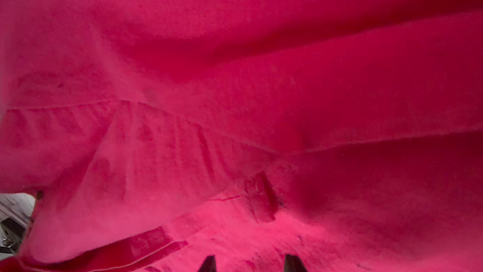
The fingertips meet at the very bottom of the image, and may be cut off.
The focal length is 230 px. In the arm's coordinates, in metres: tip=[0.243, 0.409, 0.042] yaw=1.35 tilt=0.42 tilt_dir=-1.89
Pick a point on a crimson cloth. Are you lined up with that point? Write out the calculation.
Crimson cloth: pixel (201, 47)
Going straight down, the gripper lands at: (274, 225)
Gap right in the image ~ -0.030 m
Gap up in the image ~ 0.077 m
Image right, in the arm's axes = (cos(yaw), sin(yaw)) = (cos(1.35), sin(1.35)) = (0.219, 0.976)
Image up, in the arm's axes = (-sin(yaw), cos(yaw)) = (-0.976, 0.219)
Move = gap right * image right + gap up * image up = -0.030 * (0.219, 0.976) + 0.077 * (-0.976, 0.219) = (-0.082, -0.012) m
New position = tip + move = (0.243, 0.409) + (-0.082, -0.012) = (0.161, 0.397) m
Length of the move = sqrt((-0.082)**2 + (-0.012)**2) = 0.083 m
Lined up (within 0.02 m)? 0.083 >= 0.02, so no
